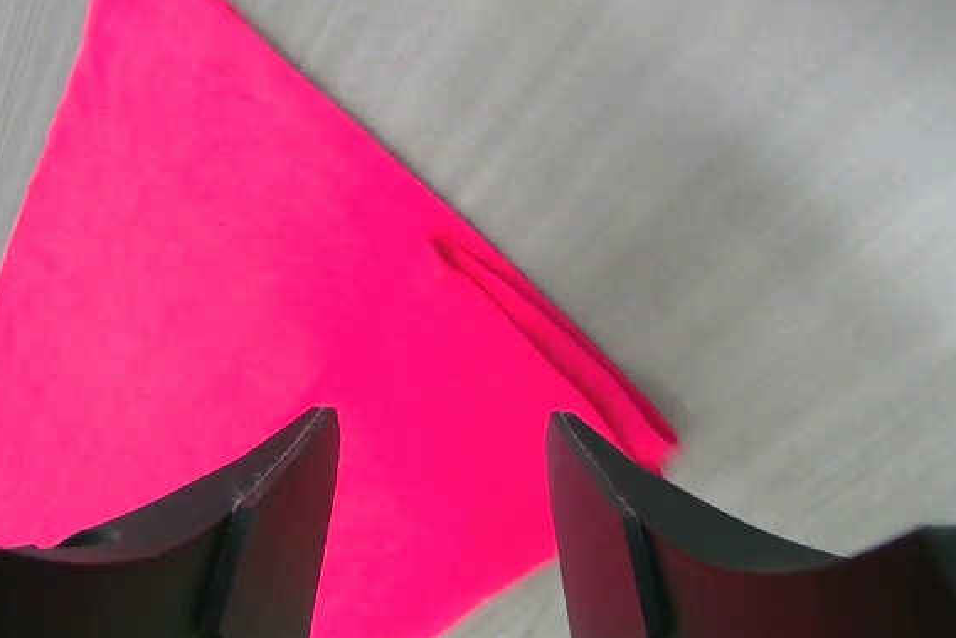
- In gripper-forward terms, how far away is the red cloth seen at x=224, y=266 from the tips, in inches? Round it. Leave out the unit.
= 6
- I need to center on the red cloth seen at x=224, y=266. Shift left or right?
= left
